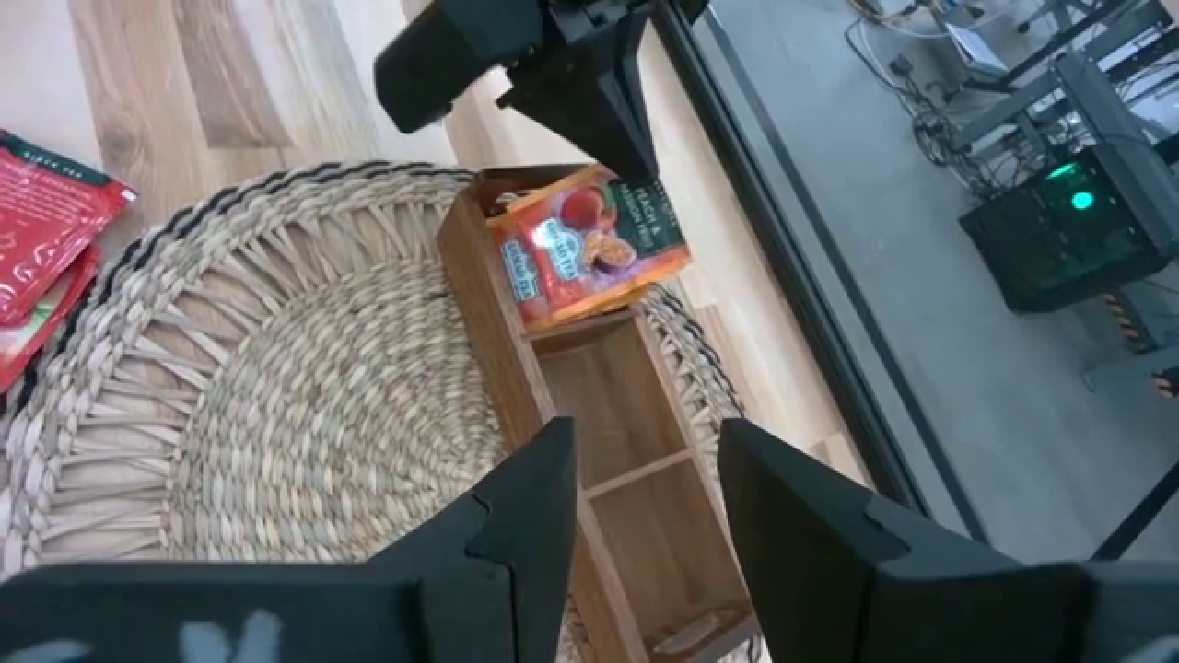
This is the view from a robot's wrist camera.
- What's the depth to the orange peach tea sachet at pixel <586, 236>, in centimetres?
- That's 30.3 centimetres.
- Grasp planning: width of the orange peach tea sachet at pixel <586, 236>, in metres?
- Roughly 0.091 metres.
